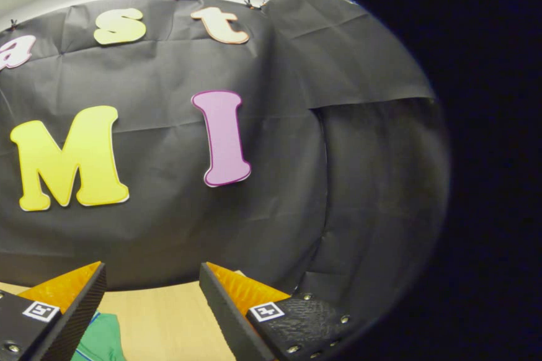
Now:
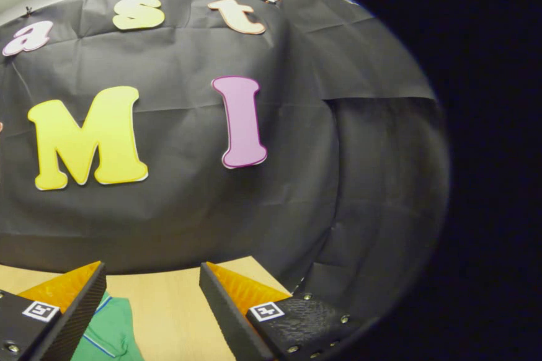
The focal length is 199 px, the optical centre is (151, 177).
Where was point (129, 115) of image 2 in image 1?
[108, 135]
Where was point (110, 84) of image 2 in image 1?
[90, 103]
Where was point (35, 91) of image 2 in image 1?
[17, 110]
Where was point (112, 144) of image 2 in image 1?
[92, 166]
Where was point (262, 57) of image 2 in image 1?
[244, 68]
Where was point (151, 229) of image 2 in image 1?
[135, 249]
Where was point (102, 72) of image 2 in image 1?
[82, 91]
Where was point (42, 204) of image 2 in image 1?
[27, 224]
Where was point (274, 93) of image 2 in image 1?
[257, 106]
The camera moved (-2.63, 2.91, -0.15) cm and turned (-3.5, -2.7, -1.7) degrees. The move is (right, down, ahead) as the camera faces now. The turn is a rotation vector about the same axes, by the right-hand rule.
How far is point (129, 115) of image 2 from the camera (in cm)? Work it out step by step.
Match in image 1: (108, 135)
Lens distortion: too large to triangulate
Depth by eye: about 54.2 cm
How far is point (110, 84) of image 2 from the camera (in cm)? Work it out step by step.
Match in image 1: (90, 103)
Lens distortion: too large to triangulate
Depth by eye: about 54.5 cm
